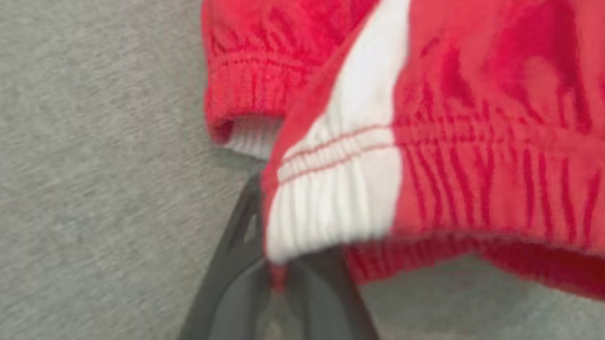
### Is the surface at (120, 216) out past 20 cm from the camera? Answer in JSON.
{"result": false}

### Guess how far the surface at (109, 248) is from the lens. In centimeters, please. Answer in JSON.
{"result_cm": 10.9}

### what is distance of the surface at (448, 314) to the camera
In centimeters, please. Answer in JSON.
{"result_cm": 12.4}

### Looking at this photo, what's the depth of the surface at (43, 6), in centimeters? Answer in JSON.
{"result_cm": 13.2}

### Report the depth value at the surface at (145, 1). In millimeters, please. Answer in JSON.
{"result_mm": 139}

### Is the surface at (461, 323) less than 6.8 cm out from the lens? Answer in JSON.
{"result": false}

